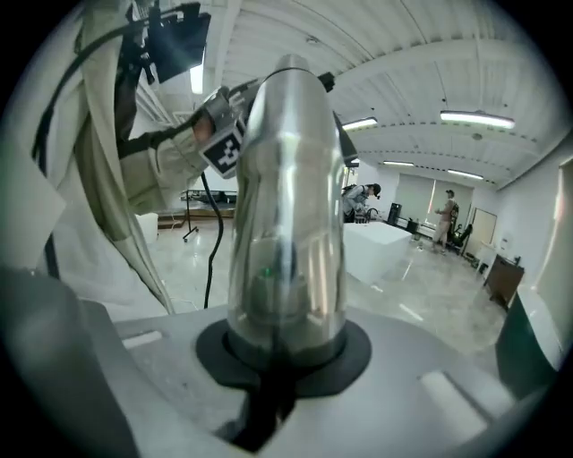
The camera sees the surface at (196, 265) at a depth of 1.39 m.
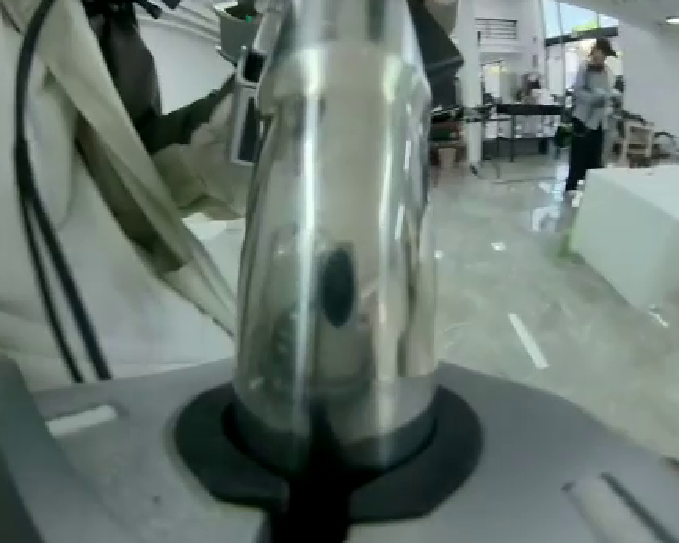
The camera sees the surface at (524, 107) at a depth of 2.21 m.
